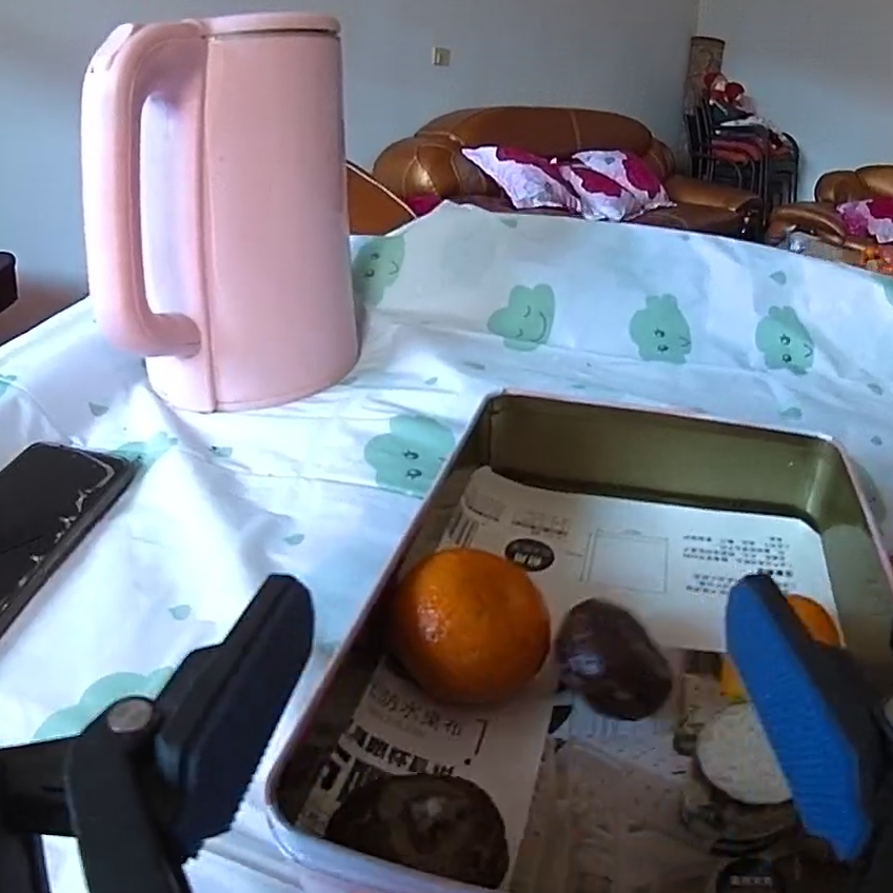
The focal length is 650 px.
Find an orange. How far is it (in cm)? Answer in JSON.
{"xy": [468, 617], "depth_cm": 16.2}
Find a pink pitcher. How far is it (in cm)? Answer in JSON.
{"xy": [216, 199], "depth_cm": 28.4}
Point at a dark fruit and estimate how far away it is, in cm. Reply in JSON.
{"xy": [614, 666], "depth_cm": 16.6}
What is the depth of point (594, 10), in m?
3.235
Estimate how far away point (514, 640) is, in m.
0.165
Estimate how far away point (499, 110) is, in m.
2.824
